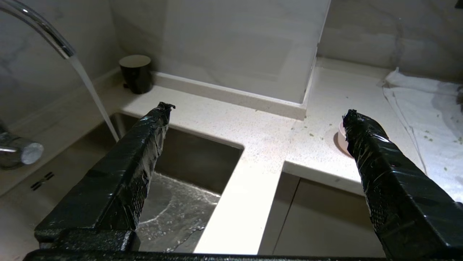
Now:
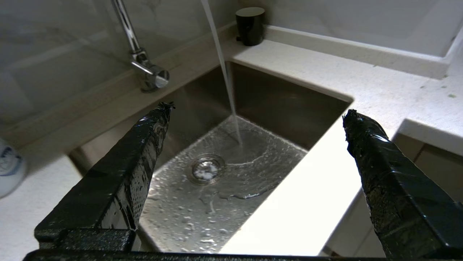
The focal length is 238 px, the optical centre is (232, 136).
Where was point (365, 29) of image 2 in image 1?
[244, 80]
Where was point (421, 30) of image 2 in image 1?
[283, 84]
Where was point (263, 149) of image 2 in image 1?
[168, 198]
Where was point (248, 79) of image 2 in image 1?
hidden
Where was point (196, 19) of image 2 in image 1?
[71, 70]
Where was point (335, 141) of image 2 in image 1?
[235, 195]
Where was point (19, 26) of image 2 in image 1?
out of view
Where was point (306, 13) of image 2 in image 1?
[192, 64]
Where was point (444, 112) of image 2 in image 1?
[308, 150]
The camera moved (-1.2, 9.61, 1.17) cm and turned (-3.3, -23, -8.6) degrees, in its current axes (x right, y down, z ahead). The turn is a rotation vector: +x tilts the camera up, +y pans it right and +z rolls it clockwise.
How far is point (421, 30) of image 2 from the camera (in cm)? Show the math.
In image 1: (283, 84)
Lens distortion: small
Without the rotation = (283, 84) rotated by (3.3, 23, 8.6) degrees = (412, 75)
Parallax in y = 75 − 30 = 45 px
Pixels from centre = 75 − 136 = -61 px
Depth = (focal length × move down − pixels from centre × move ahead) ÷ parallax = (238 × 9.61 − (-61) × 1.17) ÷ 45 = (2287.18 − (-71.37)) ÷ 45 = 2358.55 ÷ 45 = 52.4 cm
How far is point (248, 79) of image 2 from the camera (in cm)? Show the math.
In image 1: hidden, so can't triangulate
Estimated depth ≈ 72.3 cm
